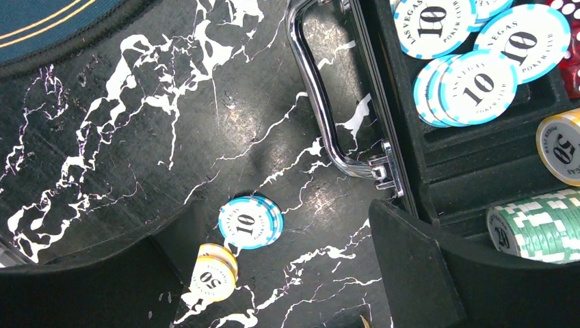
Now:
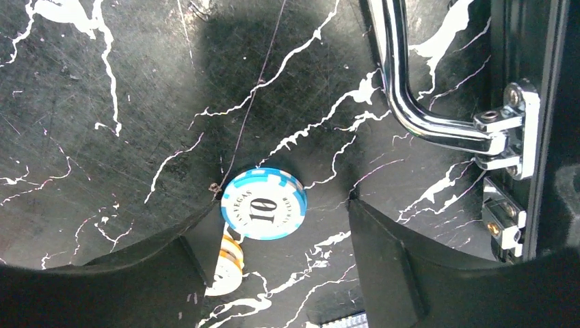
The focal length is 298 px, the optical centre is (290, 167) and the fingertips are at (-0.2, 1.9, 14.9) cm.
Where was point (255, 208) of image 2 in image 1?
[240, 221]
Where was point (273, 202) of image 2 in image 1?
[252, 218]
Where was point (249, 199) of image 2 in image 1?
[237, 214]
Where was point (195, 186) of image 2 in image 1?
[211, 207]
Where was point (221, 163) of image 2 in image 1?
[229, 191]
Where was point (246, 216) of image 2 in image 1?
[234, 228]
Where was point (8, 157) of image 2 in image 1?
[103, 180]
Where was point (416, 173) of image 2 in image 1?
[357, 205]
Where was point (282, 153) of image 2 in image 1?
[267, 186]
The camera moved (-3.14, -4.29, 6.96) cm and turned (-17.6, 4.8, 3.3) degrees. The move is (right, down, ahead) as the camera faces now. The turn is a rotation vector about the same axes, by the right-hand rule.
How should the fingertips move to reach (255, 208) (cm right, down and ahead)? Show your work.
In image 1: (240, 221)
Lens distortion: small
Without the rotation = (240, 221) rotated by (17.6, -4.8, -3.3) degrees = (215, 132)
Parallax in y = 132 - 208 = -76 px
Pixels from centre = 132 - 167 = -35 px
Depth = (focal length × move down - pixels from centre × move ahead) / parallax = (298 × (-4.29) - (-35) × 6.96) / (-76) = (-1278.42 - (-243.6)) / (-76) = -1034.82 / (-76) = 13.6 cm
Right of the camera = (x - centre x) × depth / focal length = (255 - 290) × 13.6 / 298 = -1.6 cm
Down from the camera = (y - centre y) × depth / focal length = (208 - 167) × 13.6 / 298 = 1.9 cm
From the fingertips = (right, down, depth) - fingertips = (-1.6, 1.9, 13.6) - (-0.2, 1.9, 14.9) = (-1.4, 0.0, -1.3) cm
Would closing now pinch that exact spot? yes
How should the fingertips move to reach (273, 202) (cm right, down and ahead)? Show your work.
In image 1: (252, 218)
Lens distortion: small
Without the rotation = (252, 218) rotated by (17.6, -4.8, -3.3) degrees = (227, 129)
Parallax in y = 129 - 202 = -73 px
Pixels from centre = 129 - 167 = -38 px
Depth = (focal length × move down - pixels from centre × move ahead) / parallax = (298 × (-4.29) - (-38) × 6.96) / (-73) = (-1278.42 - (-264.48)) / (-73) = -1013.94 / (-73) = 13.9 cm
Right of the camera = (x - centre x) × depth / focal length = (273 - 290) × 13.9 / 298 = -0.8 cm
Down from the camera = (y - centre y) × depth / focal length = (202 - 167) × 13.9 / 298 = 1.6 cm
From the fingertips = (right, down, depth) - fingertips = (-0.8, 1.6, 13.9) - (-0.2, 1.9, 14.9) = (-0.6, -0.3, -1.0) cm
Would closing now pinch that exact spot? yes
